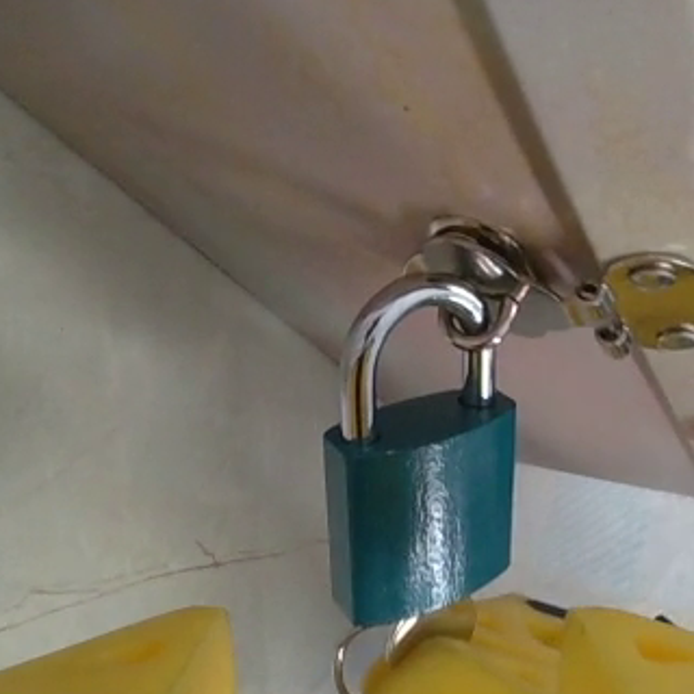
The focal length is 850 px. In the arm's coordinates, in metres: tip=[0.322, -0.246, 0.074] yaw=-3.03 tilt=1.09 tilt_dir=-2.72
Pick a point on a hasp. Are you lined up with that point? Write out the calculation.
Hasp: at (469, 252)
Where the gripper would land if lowered vertically: (53, 551)
Offset right in the image: about 0.012 m
Offset up in the image: about 0.043 m
Image right, in the arm's axes = (cos(yaw), sin(yaw)) = (cos(-3.03), sin(-3.03)) = (-0.994, -0.111)
Image up, in the arm's axes = (-sin(yaw), cos(yaw)) = (0.111, -0.994)
Move = offset right * image right + offset up * image up = 0.012 * (-0.994, -0.111) + 0.043 * (0.111, -0.994) = (-0.007, -0.044) m
Goal = tip + move = (0.322, -0.246) + (-0.007, -0.044) = (0.315, -0.290) m
Distance to move = sqrt((-0.007)^2 + (-0.044)^2) = 0.045 m
Lined up (within 0.02 m)? 0.045 >= 0.02, so no
